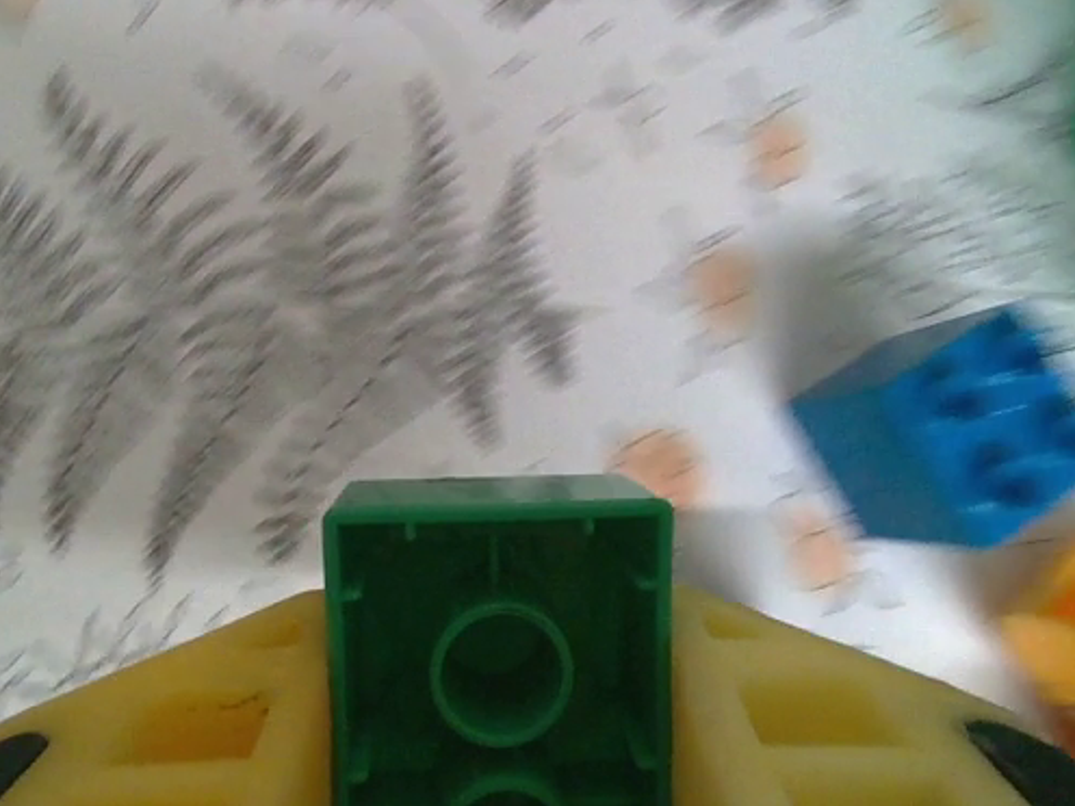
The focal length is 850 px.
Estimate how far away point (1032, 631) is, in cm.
16.5
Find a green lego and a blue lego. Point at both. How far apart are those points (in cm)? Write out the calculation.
Green lego: pixel (497, 629), depth ≈ 7.9 cm
Blue lego: pixel (948, 447), depth ≈ 13.8 cm
Difference across the image ≈ 7.5 cm
Depth difference = 13.8 - 7.9 = 5.9 cm
Straight-line distance = sqrt(difference across the image^2 + depth difference^2) = sqrt(7.5^2 + 5.9^2) = 9.5 cm
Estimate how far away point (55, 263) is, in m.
0.162
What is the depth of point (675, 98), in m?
0.187
